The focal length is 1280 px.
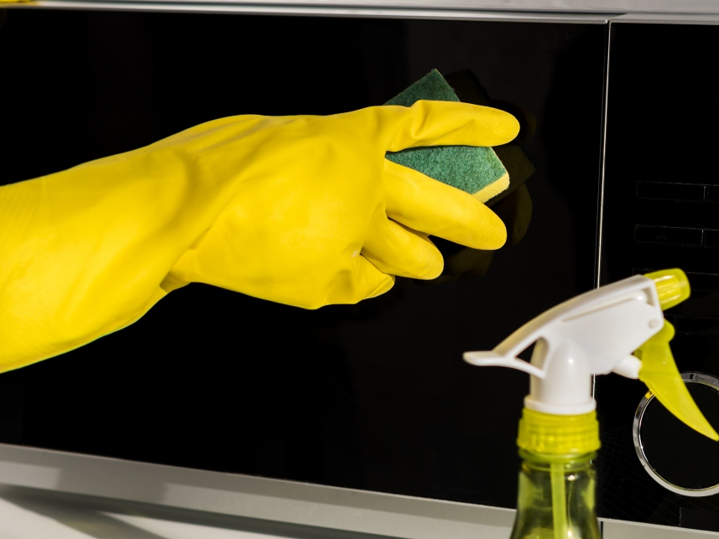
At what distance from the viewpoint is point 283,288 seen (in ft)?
2.16

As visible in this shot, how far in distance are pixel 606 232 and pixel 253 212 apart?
201mm

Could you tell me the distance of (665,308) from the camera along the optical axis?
2.03 feet

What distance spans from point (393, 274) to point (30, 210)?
0.25 metres

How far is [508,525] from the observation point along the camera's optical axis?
0.77 m

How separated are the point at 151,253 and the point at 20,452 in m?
0.33

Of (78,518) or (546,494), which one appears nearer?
(546,494)

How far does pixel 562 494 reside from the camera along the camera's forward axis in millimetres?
524

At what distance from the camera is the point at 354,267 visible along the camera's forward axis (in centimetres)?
68

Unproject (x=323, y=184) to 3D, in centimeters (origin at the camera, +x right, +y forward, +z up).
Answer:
(-2, 63, 4)

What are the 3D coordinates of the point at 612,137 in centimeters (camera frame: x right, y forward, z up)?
(13, 70, 7)

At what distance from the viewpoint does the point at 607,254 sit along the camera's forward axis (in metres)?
0.71

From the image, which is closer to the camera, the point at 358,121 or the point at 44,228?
the point at 44,228

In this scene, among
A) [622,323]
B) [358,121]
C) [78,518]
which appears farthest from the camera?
[78,518]

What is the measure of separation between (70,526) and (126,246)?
33 cm

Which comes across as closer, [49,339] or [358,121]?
[49,339]

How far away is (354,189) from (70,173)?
0.47 feet

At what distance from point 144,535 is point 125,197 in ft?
1.04

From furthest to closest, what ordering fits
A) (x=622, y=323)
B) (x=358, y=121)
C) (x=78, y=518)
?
(x=78, y=518)
(x=358, y=121)
(x=622, y=323)

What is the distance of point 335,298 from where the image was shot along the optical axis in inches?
27.9

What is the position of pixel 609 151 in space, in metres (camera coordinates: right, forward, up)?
(0.13, 0.70, 0.06)

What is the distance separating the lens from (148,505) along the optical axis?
85 cm

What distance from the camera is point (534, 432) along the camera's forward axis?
1.66 ft
